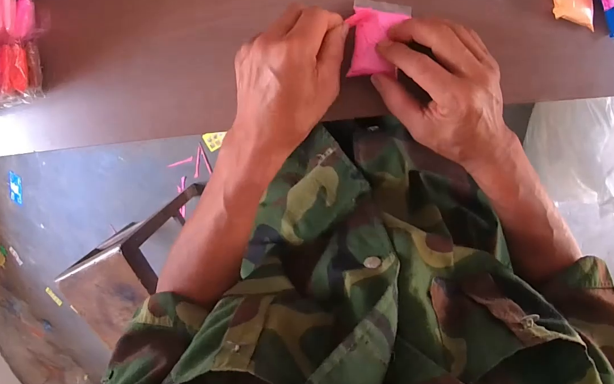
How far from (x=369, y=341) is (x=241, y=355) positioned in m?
0.083

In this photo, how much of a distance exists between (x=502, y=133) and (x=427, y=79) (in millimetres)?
98

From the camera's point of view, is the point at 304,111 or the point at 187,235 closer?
the point at 304,111

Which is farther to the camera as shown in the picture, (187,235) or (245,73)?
(187,235)

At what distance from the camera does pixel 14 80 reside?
0.948 feet

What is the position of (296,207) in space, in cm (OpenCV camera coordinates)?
(-1.2, 1.9, 42.4)

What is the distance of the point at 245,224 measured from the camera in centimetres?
31.2

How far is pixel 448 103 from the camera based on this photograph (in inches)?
9.74

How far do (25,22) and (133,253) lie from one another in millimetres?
575

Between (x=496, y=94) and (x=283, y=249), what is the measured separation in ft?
0.898

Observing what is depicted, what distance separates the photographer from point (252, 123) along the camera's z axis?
0.271 metres

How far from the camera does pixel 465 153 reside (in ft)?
0.920

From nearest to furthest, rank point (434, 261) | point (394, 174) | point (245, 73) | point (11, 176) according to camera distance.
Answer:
point (245, 73), point (434, 261), point (394, 174), point (11, 176)

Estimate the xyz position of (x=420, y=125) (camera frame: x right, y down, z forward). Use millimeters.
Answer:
(98, -53, 281)

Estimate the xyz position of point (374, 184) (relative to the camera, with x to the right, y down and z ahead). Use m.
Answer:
(0.077, -0.007, 0.395)

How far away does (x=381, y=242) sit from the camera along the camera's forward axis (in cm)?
30.8

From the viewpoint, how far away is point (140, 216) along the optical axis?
1212 millimetres

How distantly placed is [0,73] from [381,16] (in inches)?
16.74

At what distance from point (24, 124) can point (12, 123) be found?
3.4 centimetres

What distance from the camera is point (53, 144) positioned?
1.318ft

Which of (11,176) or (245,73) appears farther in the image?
(11,176)

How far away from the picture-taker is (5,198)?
4.384 feet

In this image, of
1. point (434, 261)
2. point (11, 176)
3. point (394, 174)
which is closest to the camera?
point (434, 261)
